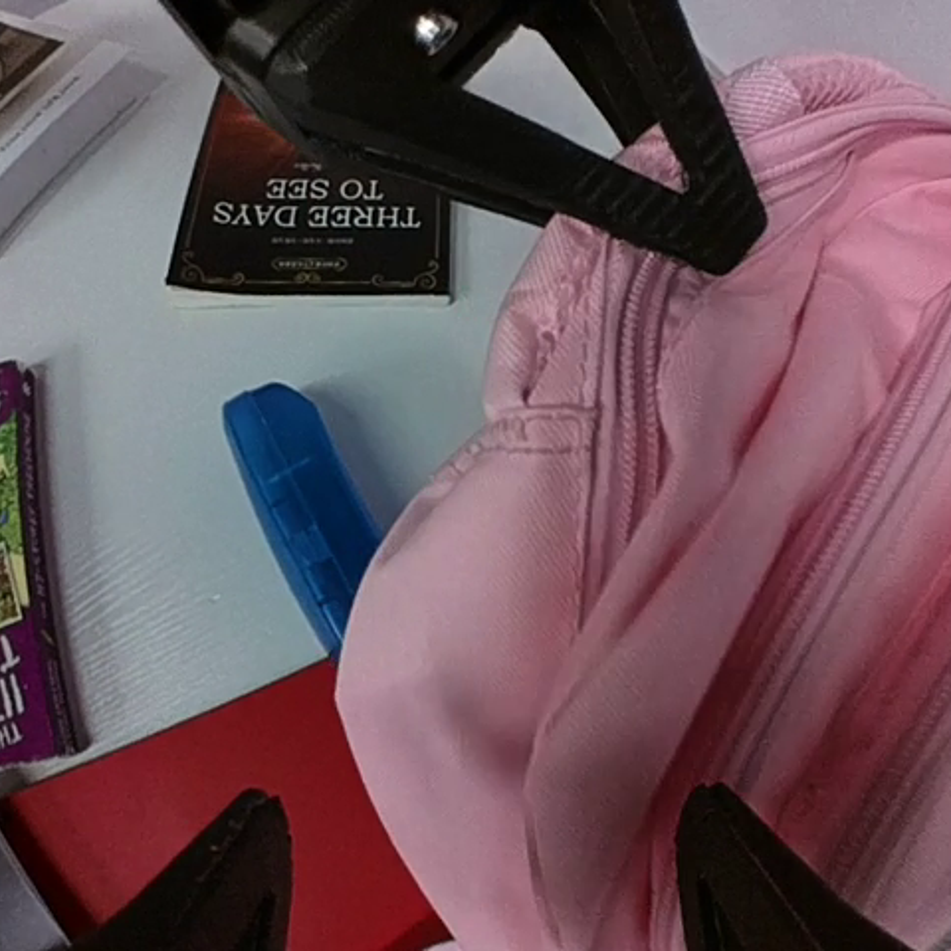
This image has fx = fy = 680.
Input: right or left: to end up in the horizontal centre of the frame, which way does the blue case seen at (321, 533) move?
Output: right
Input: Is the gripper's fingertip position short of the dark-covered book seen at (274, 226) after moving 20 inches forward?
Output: no
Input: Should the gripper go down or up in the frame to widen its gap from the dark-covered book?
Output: down
